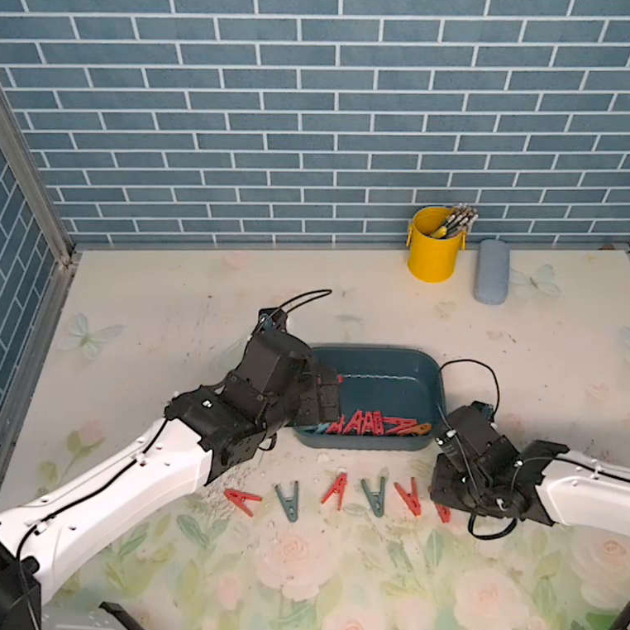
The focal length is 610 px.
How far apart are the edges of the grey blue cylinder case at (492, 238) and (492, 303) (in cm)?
15.0
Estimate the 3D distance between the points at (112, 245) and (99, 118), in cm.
30.6
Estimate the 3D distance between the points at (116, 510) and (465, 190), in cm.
88.3
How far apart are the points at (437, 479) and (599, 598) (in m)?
0.27
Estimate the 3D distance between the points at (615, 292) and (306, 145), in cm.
65.5
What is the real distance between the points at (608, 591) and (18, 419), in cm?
93.3
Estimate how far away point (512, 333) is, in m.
1.11
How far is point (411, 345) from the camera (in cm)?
109.1
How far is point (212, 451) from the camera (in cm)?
55.7
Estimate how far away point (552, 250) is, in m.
1.26
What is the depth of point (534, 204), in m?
1.19
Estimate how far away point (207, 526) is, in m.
0.88
